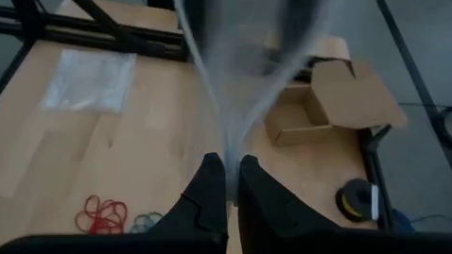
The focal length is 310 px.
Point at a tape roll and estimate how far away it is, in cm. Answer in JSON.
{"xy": [355, 194], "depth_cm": 50.8}
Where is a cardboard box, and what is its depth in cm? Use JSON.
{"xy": [346, 100], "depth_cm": 58.9}
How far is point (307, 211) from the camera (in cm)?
6.5
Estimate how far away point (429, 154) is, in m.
1.473
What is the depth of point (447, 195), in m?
1.347
